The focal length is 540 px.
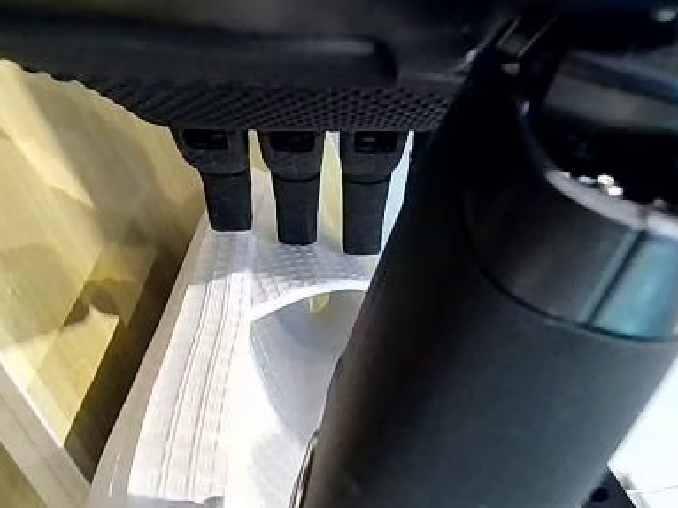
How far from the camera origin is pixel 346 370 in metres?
0.080

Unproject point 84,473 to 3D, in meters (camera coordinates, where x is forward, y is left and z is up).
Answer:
(0.142, 0.066, -0.057)

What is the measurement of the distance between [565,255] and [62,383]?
141mm

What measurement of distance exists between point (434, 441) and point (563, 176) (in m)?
0.037

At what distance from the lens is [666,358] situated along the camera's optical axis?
2.25 inches

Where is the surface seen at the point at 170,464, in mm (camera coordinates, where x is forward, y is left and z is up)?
(118, 36, -45)

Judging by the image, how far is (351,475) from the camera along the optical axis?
7.7 cm

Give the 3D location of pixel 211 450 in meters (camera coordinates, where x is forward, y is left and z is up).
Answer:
(0.120, 0.028, -0.043)

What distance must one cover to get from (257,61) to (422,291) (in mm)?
32

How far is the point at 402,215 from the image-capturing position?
0.230ft

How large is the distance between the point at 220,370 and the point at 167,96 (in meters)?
0.078

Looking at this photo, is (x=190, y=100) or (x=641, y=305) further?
(x=190, y=100)

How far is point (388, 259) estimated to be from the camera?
7.1 centimetres

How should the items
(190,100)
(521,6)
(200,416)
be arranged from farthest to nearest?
(200,416) → (190,100) → (521,6)

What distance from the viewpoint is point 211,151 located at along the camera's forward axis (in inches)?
4.97

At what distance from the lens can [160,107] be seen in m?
0.082

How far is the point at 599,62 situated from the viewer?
0.050m

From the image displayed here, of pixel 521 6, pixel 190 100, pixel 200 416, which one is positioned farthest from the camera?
pixel 200 416

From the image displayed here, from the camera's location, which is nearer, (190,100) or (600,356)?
(600,356)

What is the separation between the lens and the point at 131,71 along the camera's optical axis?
60 mm

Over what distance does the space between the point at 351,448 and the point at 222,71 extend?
5.3cm

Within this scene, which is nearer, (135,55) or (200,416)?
(135,55)
